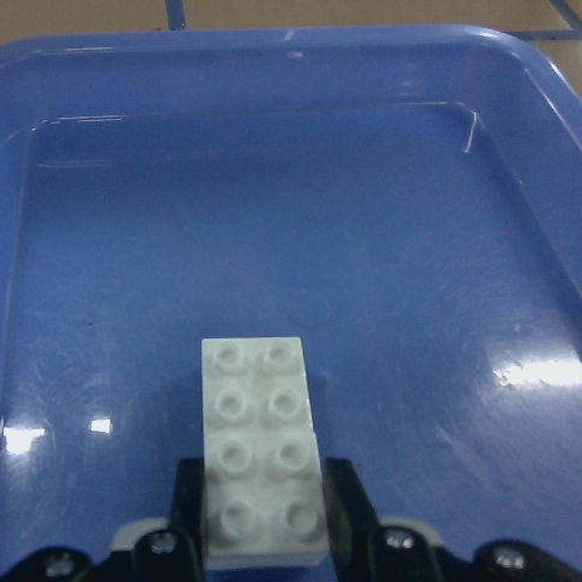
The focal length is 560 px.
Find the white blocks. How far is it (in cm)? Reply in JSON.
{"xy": [260, 449], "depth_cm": 15.9}
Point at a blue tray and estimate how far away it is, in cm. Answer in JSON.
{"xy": [137, 243], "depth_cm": 22.8}
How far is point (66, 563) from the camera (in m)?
0.105
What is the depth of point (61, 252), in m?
0.224
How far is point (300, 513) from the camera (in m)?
0.149
